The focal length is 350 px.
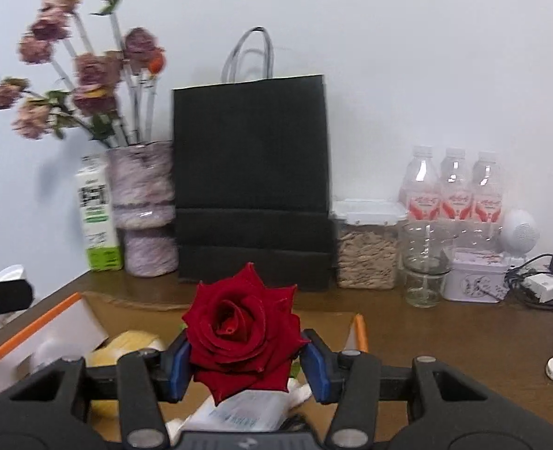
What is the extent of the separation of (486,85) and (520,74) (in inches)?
3.45

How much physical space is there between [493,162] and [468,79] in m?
0.155

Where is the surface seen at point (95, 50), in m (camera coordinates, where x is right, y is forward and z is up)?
(-0.393, 0.633, 0.403)

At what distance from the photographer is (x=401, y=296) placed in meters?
0.506

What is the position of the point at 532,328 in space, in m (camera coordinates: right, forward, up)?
(0.367, 0.379, -0.135)

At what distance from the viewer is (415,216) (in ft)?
1.732

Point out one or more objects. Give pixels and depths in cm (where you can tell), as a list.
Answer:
- glass jar (426,267)
- black paper bag (251,179): 52.7 cm
- grain container (368,244): 51.7 cm
- white packet (244,415): 22.8 cm
- open cardboard box (30,338): 27.9 cm
- green-and-white carton (97,221): 61.8 cm

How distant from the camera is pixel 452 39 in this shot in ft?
1.652

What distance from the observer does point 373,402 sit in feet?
0.221

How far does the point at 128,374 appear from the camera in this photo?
7.6 cm

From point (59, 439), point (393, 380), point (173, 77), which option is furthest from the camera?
point (173, 77)

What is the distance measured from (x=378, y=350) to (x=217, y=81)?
52.5 centimetres

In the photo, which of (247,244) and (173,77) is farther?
(173,77)

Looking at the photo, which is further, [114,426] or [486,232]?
[486,232]

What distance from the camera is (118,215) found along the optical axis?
22.74 inches

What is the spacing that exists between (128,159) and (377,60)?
46.2 centimetres

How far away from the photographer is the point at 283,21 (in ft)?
1.827

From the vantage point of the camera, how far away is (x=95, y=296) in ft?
1.220
